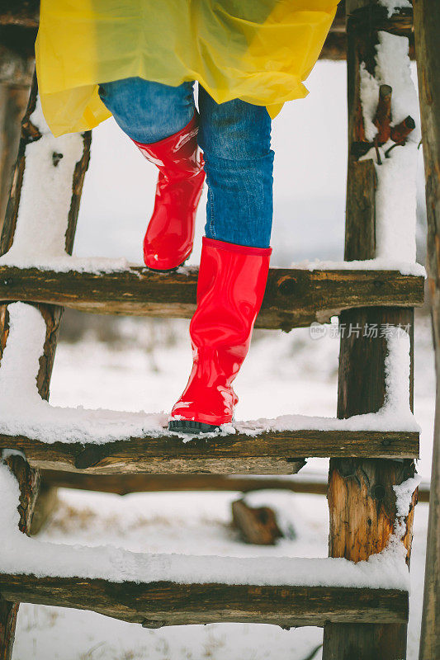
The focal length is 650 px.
The span of the red rubber boot @ (220, 332) along its longest direction is 0.340 m.
From where the picture was taken, the red rubber boot @ (220, 332) is about 1.143 m away.
